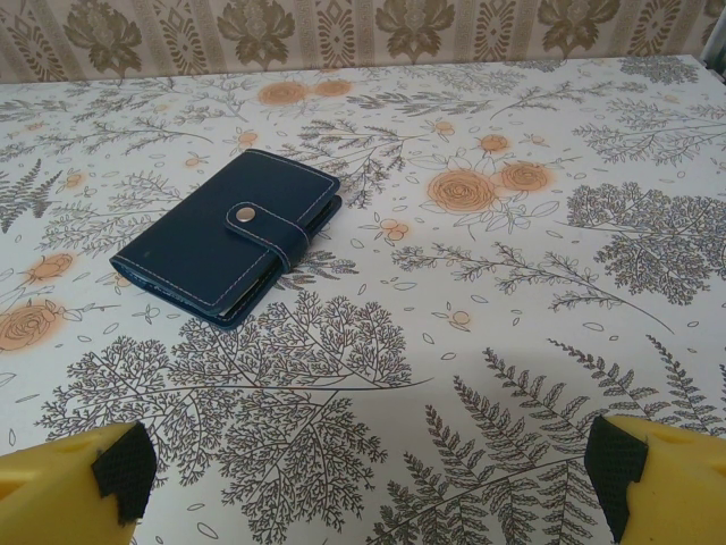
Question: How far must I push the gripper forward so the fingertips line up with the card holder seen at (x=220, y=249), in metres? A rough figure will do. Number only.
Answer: 0.13

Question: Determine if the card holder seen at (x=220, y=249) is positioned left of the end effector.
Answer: yep

